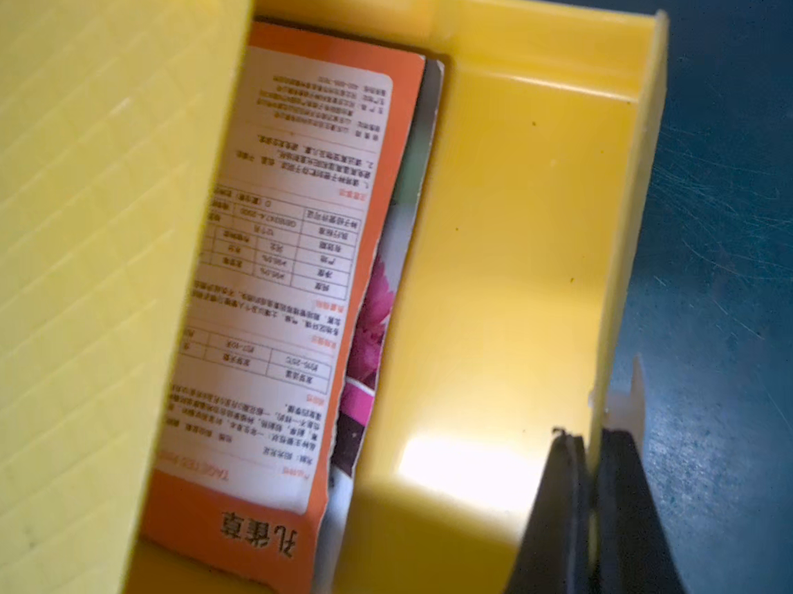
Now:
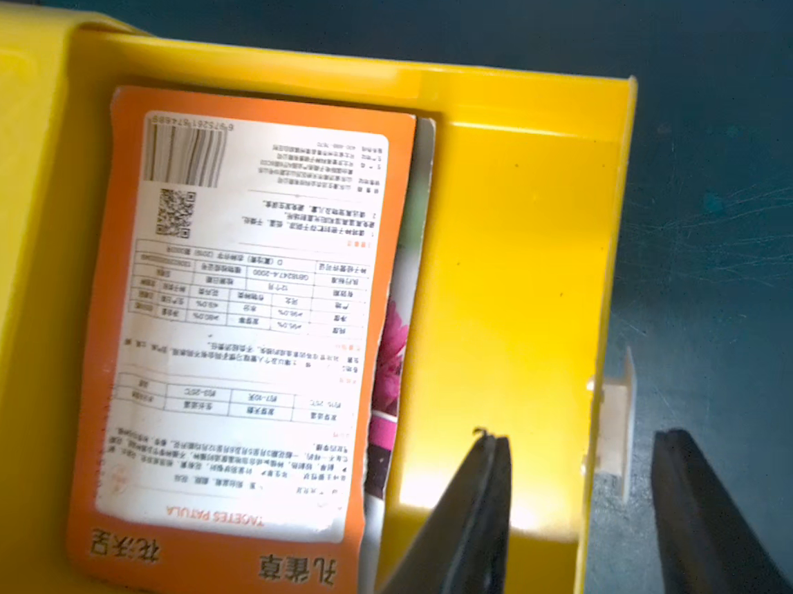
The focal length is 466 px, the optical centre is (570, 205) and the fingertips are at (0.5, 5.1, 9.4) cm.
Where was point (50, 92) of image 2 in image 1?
[236, 34]
